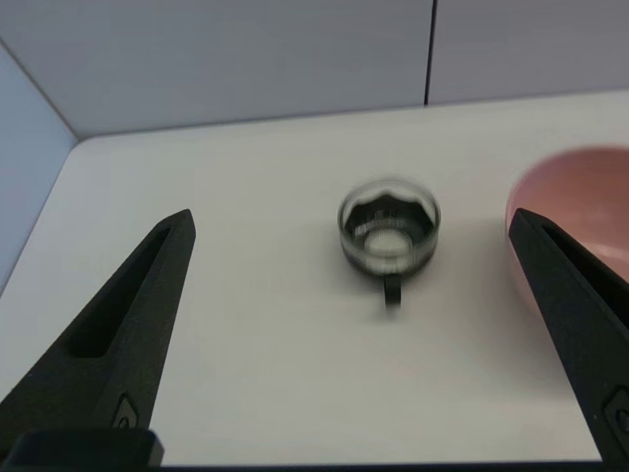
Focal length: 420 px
- Report the depth value at point (590,35).
- 15.6 in.
- Report the depth value at point (452,347).
- 12.1 in.
- Report the depth value at point (588,86).
- 17.4 in.
- Report the depth value at point (66,177).
- 19.0 in.
